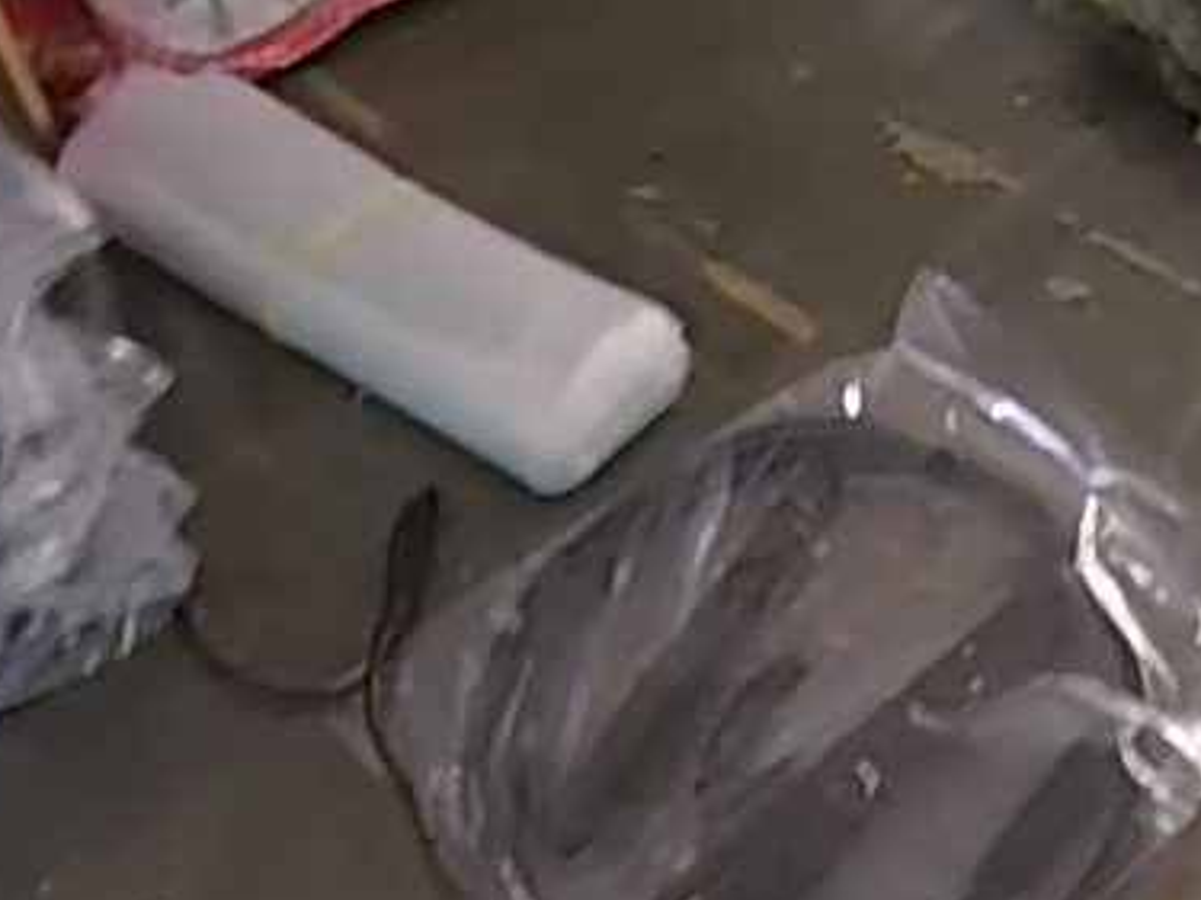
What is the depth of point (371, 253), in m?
0.722
